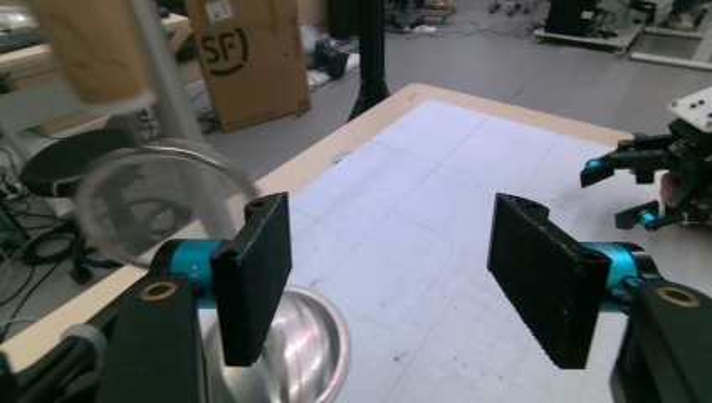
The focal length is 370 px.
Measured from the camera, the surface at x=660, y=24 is 127.1 inches away.
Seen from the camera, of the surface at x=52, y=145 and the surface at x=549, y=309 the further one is the surface at x=52, y=145.
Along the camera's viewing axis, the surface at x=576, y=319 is 2.9 inches out.
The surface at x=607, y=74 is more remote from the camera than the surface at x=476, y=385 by 84.7 inches.
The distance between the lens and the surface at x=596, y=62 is 103.3 inches.
